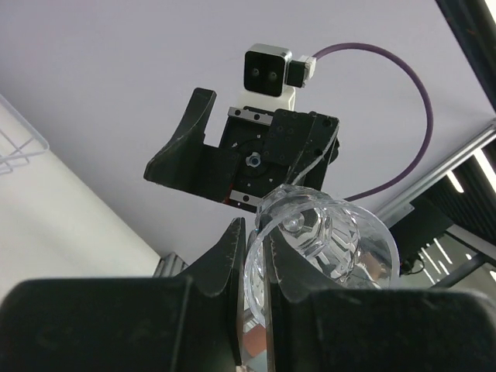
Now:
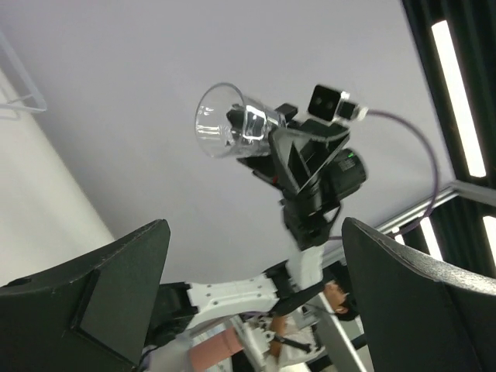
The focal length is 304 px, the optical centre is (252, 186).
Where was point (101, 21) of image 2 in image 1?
[88, 44]
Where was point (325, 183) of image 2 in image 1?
moved
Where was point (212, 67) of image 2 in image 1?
[203, 61]
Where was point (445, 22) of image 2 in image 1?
out of view
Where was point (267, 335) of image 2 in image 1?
hidden
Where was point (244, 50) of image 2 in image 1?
[231, 35]
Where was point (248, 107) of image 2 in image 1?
moved
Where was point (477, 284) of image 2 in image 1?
on the gripper
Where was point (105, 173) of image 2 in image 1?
[128, 188]
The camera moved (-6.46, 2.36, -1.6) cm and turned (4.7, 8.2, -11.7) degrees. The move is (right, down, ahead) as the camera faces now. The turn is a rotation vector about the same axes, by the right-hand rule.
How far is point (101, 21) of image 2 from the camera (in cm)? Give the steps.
Match in image 1: (88, 44)
Lens distortion: small
With the camera's turn undone = (88, 44) rotated by (-4.7, -8.2, 11.7) degrees = (68, 27)
Shift in x = 68 - 101 = -33 px
Pixels from centre = 68 - 252 = -184 px
Depth = (focal length · move right - pixels from centre · move ahead) / shift = (304 · (-6.46) - (-184) · (-1.6)) / (-33) = (-1963.84 - 294.4) / (-33) = -2258.24 / (-33) = 68.4 cm
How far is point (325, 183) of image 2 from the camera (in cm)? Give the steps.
Match in image 1: it moved, so can't triangulate
Depth ≈ 41.8 cm
